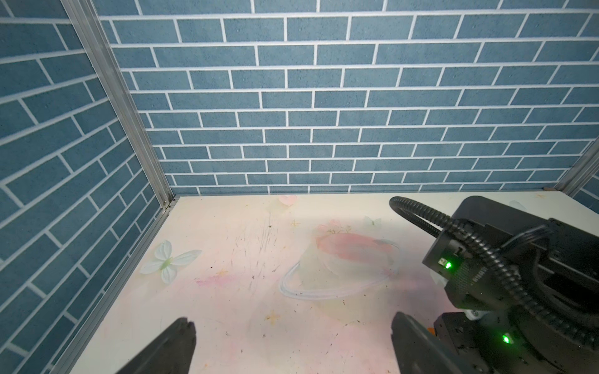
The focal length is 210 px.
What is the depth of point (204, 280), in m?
0.403
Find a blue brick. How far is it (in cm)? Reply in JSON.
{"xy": [246, 78], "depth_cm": 45.6}
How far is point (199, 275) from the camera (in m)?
0.411
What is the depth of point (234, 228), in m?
0.503
